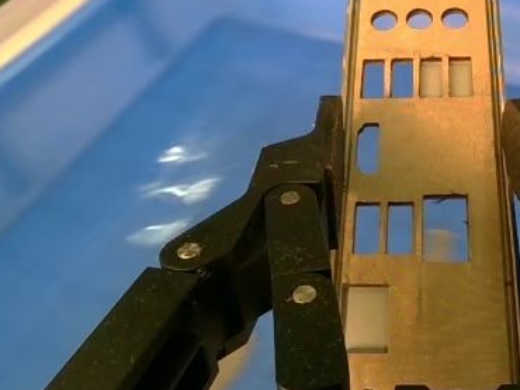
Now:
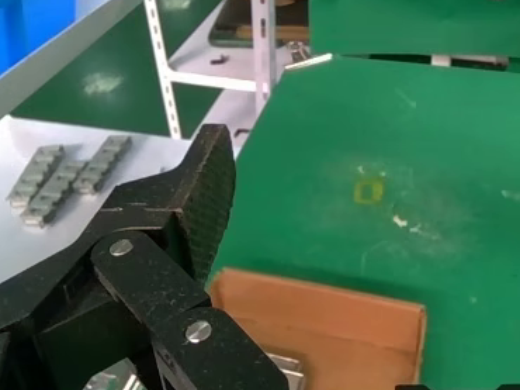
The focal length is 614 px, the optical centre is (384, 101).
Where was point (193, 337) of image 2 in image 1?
on the gripper
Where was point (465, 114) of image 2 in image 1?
out of view
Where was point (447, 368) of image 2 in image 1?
out of view
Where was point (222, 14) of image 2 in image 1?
out of view
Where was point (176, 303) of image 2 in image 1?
on the gripper
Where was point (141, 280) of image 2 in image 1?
on the gripper
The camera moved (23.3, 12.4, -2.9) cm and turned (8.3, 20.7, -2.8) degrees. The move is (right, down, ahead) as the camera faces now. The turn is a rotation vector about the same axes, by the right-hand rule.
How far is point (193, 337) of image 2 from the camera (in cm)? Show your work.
Same point in image 1: it moves with the camera, so can't triangulate
Depth by eye ≈ 8.6 cm
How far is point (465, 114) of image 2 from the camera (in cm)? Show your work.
Same point in image 1: out of view, so can't triangulate
Depth by eye ≈ 81.6 cm
